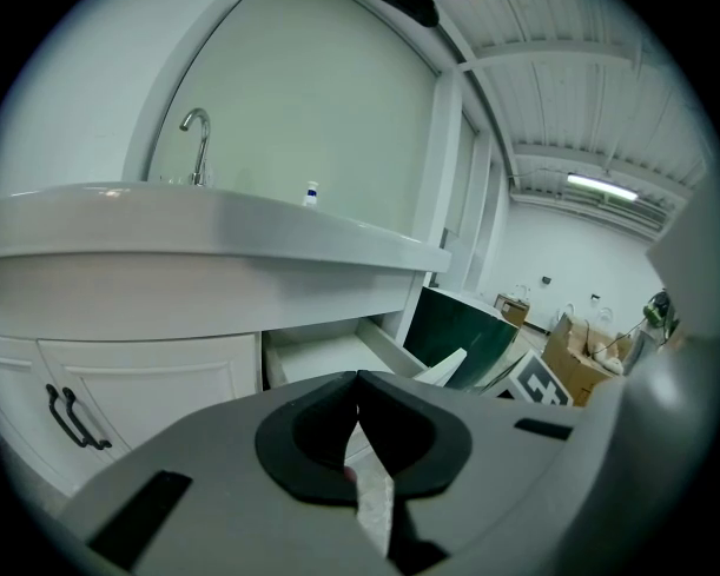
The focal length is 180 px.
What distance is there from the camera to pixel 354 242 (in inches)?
7.03

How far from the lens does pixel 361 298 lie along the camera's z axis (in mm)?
266

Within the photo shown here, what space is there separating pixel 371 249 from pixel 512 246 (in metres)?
4.044

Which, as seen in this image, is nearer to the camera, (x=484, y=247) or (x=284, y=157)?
(x=284, y=157)

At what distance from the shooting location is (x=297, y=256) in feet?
0.478

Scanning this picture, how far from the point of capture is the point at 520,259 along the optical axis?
108.63 inches

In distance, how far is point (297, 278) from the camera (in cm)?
18.7

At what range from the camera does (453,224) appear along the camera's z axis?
173.9 cm

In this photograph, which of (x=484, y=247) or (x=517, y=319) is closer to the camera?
(x=517, y=319)

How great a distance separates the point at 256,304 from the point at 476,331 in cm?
56.8

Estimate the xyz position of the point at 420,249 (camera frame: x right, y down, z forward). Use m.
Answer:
(0.091, -0.059, 0.258)

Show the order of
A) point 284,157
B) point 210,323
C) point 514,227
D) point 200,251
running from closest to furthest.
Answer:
1. point 200,251
2. point 210,323
3. point 284,157
4. point 514,227

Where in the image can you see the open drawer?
[324,349]

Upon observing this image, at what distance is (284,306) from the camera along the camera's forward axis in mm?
187

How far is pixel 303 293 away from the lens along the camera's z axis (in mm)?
198

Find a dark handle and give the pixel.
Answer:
[72, 417]

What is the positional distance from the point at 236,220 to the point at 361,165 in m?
0.960

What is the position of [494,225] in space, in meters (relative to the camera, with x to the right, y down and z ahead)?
(2.028, -0.944, 2.252)

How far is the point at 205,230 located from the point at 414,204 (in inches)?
53.32
